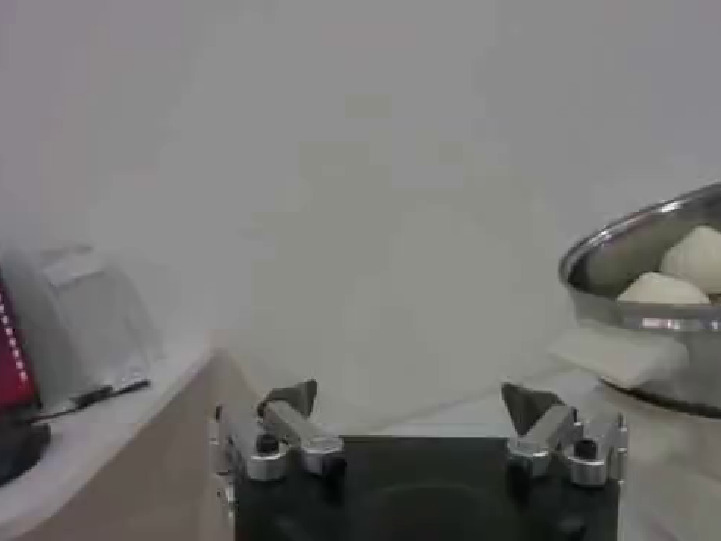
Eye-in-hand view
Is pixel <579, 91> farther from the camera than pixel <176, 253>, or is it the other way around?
pixel <176, 253>

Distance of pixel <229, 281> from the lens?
28.1 in

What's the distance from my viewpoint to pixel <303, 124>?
25.7 in

